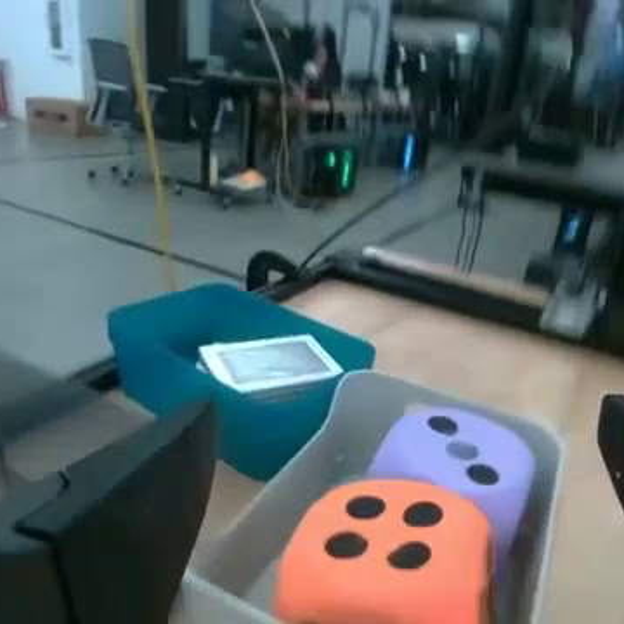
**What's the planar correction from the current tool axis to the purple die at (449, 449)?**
4.1 centimetres right, then 11.3 centimetres down

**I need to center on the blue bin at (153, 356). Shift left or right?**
left

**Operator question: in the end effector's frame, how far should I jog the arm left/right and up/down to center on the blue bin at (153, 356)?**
15.3 centimetres left, then 10.7 centimetres down

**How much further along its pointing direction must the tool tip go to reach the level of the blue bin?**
around 26.9 centimetres

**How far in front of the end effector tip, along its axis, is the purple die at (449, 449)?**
around 16.1 centimetres

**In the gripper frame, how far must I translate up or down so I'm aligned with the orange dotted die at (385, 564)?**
10.8 centimetres down

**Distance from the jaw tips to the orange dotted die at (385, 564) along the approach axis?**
around 7.4 centimetres

